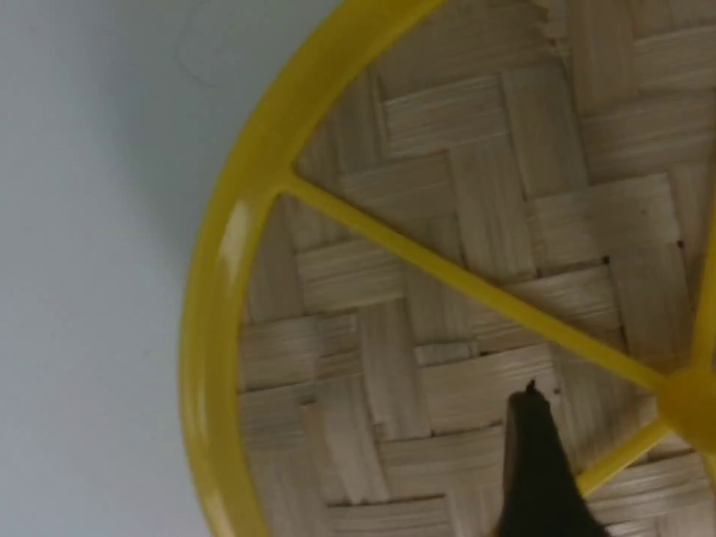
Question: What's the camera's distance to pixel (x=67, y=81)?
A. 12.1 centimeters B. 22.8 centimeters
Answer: B

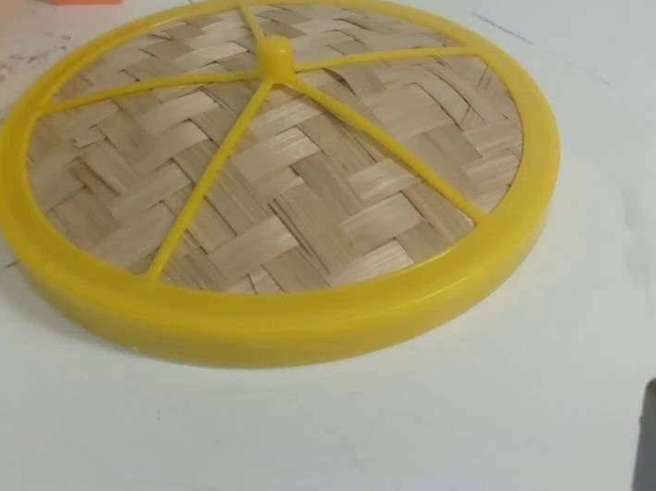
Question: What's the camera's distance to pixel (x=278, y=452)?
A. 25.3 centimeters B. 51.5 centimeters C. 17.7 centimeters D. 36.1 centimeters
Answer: A

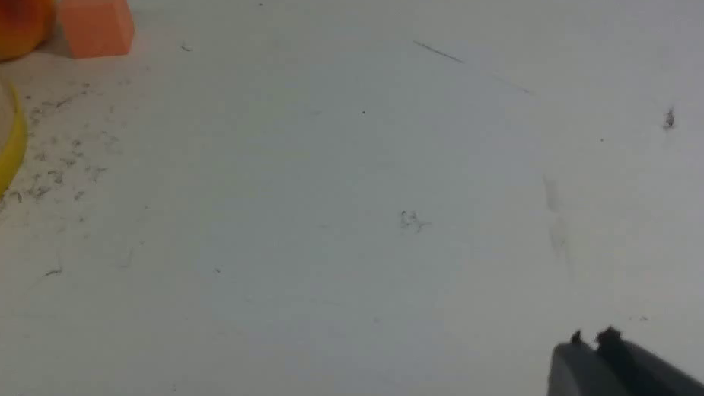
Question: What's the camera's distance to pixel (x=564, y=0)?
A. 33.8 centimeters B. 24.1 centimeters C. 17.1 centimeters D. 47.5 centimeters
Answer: D

